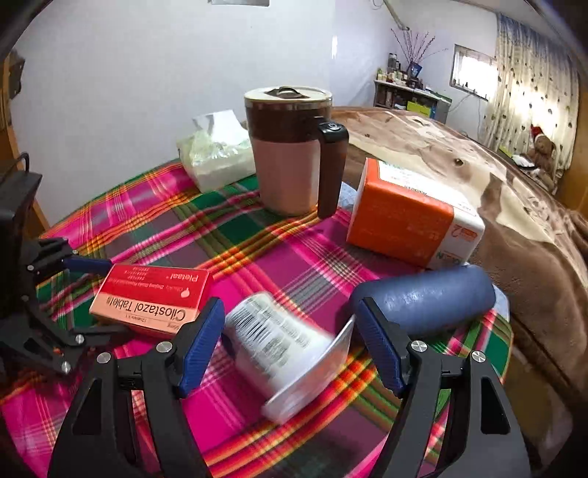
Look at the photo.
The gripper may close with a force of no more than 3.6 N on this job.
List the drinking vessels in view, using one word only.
Mug
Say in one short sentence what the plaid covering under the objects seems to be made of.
It seems to be made of woven fabric.
Which of the brown lidded mug at <290, 154> and the tissue pack at <217, 158> is at the greater distance from the camera? Answer in JSON.
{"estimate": "tissue pack"}
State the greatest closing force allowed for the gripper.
3.6 N at most
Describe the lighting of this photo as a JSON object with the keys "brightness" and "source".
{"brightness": "bright", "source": "daylight"}
What is the true 3D distance from pixel <197, 285> to the orange-white box at <408, 217> in cm? Answer in JSON.
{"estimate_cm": 18.4}
